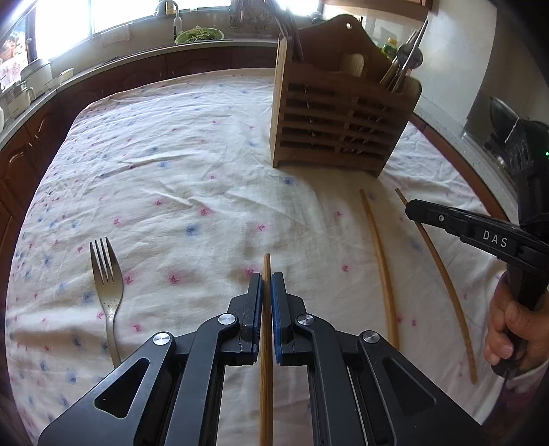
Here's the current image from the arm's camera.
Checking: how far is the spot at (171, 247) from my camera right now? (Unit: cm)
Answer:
15.7 centimetres
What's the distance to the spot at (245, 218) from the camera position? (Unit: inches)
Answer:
7.1 inches
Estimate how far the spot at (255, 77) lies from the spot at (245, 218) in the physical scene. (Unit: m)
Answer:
0.401 metres
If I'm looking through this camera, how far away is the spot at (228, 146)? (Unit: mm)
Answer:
242 millimetres
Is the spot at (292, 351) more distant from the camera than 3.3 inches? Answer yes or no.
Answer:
No
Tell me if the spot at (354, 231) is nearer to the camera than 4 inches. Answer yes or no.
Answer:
No
